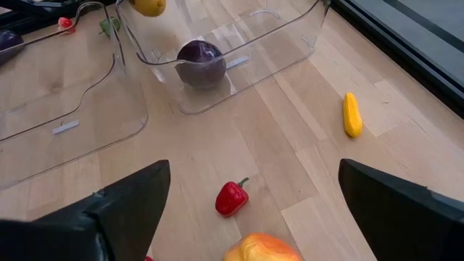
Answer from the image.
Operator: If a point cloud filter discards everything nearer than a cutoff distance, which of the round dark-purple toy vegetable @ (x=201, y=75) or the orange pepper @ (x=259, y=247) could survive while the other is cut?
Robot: the round dark-purple toy vegetable
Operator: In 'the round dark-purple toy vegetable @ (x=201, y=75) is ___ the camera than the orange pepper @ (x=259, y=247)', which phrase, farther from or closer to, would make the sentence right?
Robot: farther from
